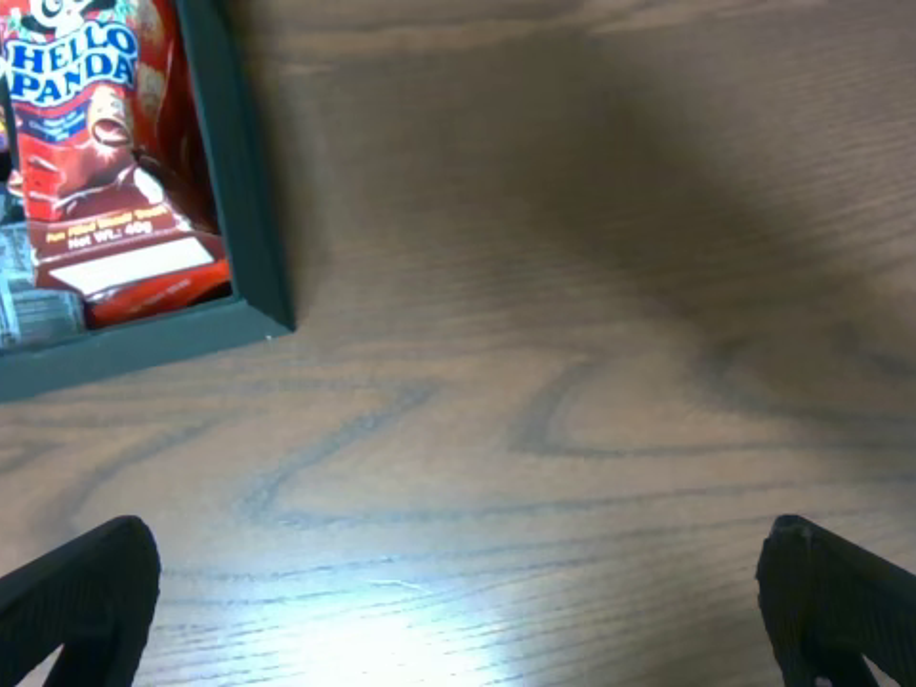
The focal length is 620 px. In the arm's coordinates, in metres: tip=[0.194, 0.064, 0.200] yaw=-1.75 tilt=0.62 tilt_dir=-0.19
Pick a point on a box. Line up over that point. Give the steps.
Box: at (247, 317)
Spot straight below the gripper: (456, 495)
Gap right in the picture ≈ -0.089 m
Gap up in the picture ≈ 0.075 m
Picture right, in the arm's axes = (cos(yaw), sin(yaw)) = (cos(-1.75), sin(-1.75)) = (-0.178, -0.984)
Picture up, in the arm's axes = (-sin(yaw), cos(yaw)) = (0.984, -0.178)
Move = gap right × picture right + gap up × picture up = -0.089 × (-0.178, -0.984) + 0.075 × (0.984, -0.178) = (0.090, 0.074) m
Goal = tip + move = (0.194, 0.064) + (0.090, 0.074) = (0.284, 0.138) m
Length of the move = √(0.090² + 0.074²) = 0.117 m
Already lined up (within 0.02 m)? 0.117 ≥ 0.02, so no
